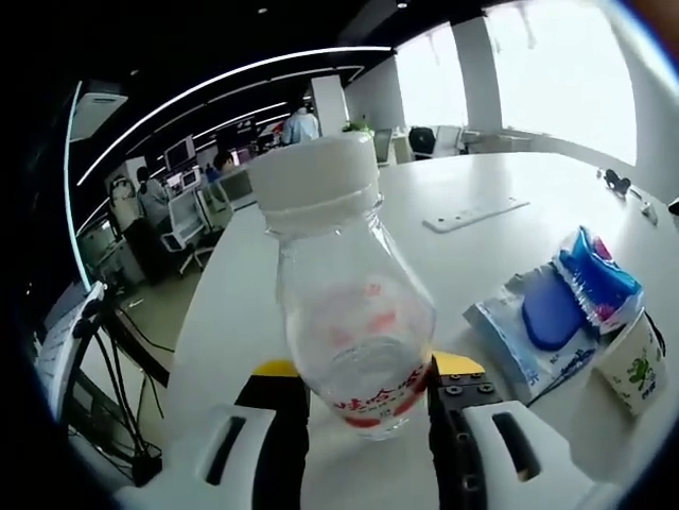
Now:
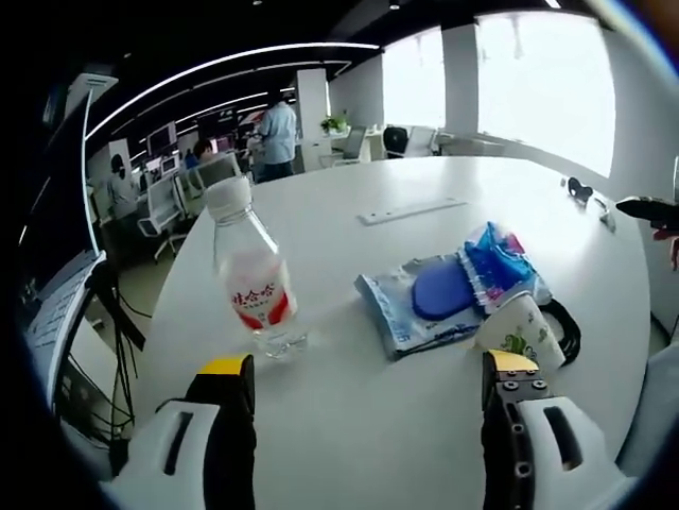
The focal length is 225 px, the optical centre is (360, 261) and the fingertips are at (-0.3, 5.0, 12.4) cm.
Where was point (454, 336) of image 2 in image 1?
[576, 366]
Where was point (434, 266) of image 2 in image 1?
[536, 281]
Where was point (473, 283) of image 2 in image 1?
[580, 299]
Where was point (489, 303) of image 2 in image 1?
[603, 323]
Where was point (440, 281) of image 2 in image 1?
[549, 300]
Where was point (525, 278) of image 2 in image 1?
[634, 292]
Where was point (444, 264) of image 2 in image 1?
[544, 278]
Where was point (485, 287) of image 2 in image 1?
[593, 304]
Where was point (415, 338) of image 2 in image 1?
[543, 377]
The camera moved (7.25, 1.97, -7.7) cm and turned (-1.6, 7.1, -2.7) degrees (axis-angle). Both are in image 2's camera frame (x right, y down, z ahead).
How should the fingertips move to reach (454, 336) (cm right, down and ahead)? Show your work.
In image 1: (576, 366)
Lens distortion: too large to triangulate
Depth ≈ 21.3 cm
Right of the camera ≈ 9.9 cm
Down from the camera ≈ 7.8 cm
Offset = (right, down, depth) − fingertips = (9.9, 7.8, 21.3) − (-0.3, 5.0, 12.4) = (10.2, 2.8, 8.9) cm
Between the fingers? no
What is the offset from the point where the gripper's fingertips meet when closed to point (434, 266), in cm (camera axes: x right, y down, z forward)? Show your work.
In image 1: (536, 281)
Lens distortion: too large to triangulate
Depth ≈ 30.1 cm
Right of the camera ≈ 10.3 cm
Down from the camera ≈ 0.6 cm
Offset = (right, down, depth) − fingertips = (10.3, 0.6, 30.1) − (-0.3, 5.0, 12.4) = (10.6, -4.4, 17.7) cm
Between the fingers? no
